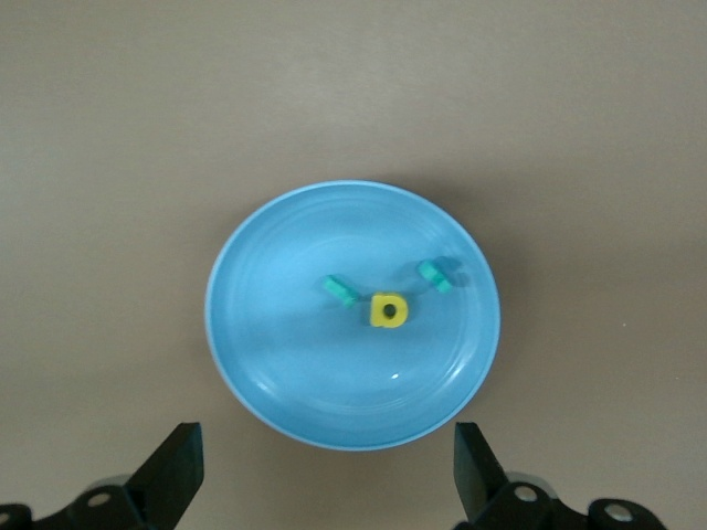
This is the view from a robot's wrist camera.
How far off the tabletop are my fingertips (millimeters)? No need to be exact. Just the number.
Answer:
150
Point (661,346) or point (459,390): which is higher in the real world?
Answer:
point (459,390)
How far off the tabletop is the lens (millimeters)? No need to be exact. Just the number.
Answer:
289
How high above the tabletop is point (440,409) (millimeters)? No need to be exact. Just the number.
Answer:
20
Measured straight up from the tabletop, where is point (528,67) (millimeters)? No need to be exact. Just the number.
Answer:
0
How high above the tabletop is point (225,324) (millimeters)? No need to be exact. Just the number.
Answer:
16
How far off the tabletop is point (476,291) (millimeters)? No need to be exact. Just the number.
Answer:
18
